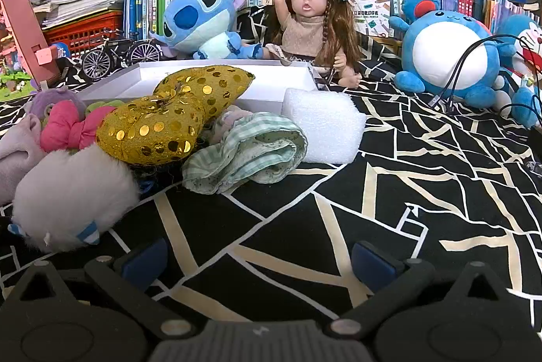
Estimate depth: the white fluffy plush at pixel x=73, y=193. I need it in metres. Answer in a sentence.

The white fluffy plush at pixel x=73, y=193 lies at roughly 0.142 metres from the camera.

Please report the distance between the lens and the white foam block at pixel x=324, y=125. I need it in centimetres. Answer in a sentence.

Along the camera's viewing axis, the white foam block at pixel x=324, y=125 is 22.6 centimetres out.

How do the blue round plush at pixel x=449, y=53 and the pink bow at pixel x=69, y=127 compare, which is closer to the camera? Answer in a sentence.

Of the blue round plush at pixel x=449, y=53 and the pink bow at pixel x=69, y=127, the one in front from the camera's view is the pink bow.

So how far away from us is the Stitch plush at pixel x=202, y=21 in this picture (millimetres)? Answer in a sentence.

In this image, the depth of the Stitch plush at pixel x=202, y=21 is roughly 461 millimetres.

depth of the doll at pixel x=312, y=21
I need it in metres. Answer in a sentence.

The estimated depth of the doll at pixel x=312, y=21 from the camera is 0.478 metres.

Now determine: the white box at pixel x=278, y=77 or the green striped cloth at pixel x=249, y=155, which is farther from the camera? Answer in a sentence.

Comparing how far the white box at pixel x=278, y=77 and the green striped cloth at pixel x=249, y=155 are from the camera, the farther is the white box.

